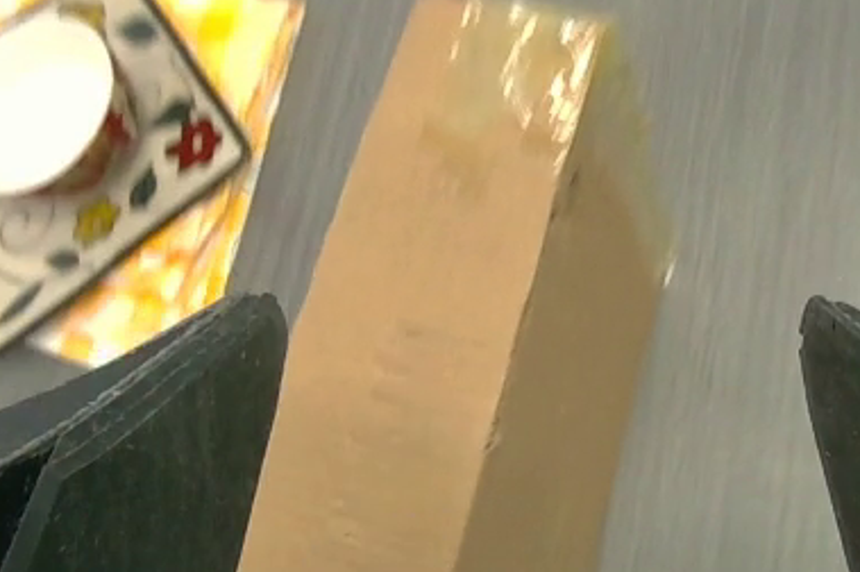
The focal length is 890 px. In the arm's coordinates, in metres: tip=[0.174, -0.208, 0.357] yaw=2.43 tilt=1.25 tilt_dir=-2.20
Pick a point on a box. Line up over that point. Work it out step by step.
Box: pixel (473, 330)
Spot straight below the gripper: (698, 474)
Error right in the picture ≈ -0.038 m
Error up in the picture ≈ 0.018 m
Picture right, in the arm's axes = (cos(yaw), sin(yaw)) = (cos(2.43), sin(2.43)) = (-0.757, 0.653)
Picture up, in the arm's axes = (-sin(yaw), cos(yaw)) = (-0.653, -0.757)
Move = error right · picture right + error up · picture up = -0.038 · (-0.757, 0.653) + 0.018 · (-0.653, -0.757) = (0.017, -0.038) m
Target = tip + move = (0.174, -0.208) + (0.017, -0.038) = (0.191, -0.246) m
Distance to move = √(0.017² + (-0.038)²) = 0.042 m
Lined up before the move (within 0.02 m)? 0.042 ≥ 0.02, so no
